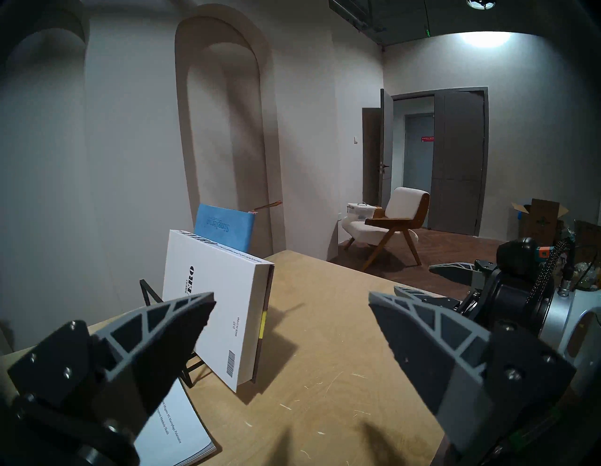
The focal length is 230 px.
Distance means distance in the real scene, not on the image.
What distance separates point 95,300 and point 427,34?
5.02m

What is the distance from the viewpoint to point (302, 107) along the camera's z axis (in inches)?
76.08

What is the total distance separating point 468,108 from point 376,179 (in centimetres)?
169.7

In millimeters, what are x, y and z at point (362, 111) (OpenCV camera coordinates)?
(945, -1697, 3096)

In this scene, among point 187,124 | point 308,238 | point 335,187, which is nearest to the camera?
point 187,124

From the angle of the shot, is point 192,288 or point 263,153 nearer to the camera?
point 192,288

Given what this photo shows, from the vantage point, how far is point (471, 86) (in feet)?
8.94

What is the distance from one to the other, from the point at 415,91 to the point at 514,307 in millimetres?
4200

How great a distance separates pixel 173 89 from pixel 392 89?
3625 mm

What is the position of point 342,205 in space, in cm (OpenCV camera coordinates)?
(62.2, -34.8, 301.3)

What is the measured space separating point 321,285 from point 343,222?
6.863 ft

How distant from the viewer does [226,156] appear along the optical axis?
1687mm

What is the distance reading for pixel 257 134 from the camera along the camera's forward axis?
1.86m

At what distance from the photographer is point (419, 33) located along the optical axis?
290.7 centimetres

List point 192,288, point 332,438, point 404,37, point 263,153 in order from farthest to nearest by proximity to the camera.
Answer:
point 404,37
point 263,153
point 192,288
point 332,438

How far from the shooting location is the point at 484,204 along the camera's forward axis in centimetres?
301.7

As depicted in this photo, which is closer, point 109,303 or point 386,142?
point 109,303

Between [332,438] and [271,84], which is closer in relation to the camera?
[332,438]

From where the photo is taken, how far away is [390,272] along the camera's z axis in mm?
2203

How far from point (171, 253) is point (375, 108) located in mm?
3864

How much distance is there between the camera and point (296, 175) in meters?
2.01

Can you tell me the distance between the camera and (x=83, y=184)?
1.04 m

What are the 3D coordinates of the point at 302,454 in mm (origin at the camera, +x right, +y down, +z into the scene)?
(8, 250, 215)
